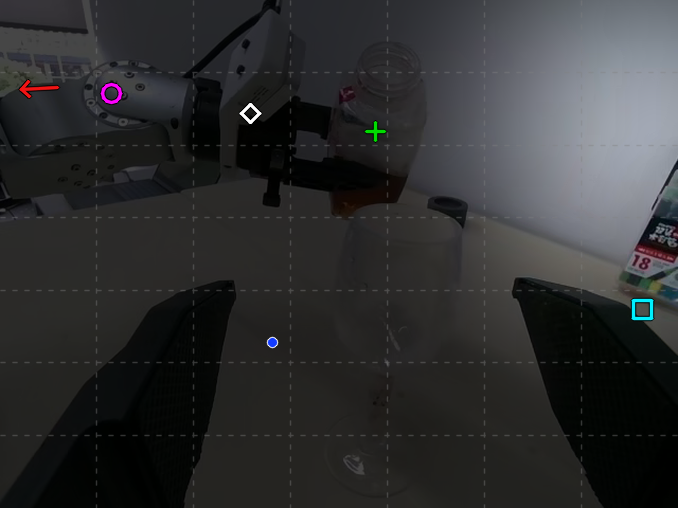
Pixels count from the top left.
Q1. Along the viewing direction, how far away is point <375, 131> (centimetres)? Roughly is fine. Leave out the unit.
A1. 26

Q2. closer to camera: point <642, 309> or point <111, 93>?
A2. point <111, 93>

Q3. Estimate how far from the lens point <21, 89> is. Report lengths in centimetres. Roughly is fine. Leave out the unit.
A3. 26

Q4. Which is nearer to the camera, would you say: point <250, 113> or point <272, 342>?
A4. point <250, 113>

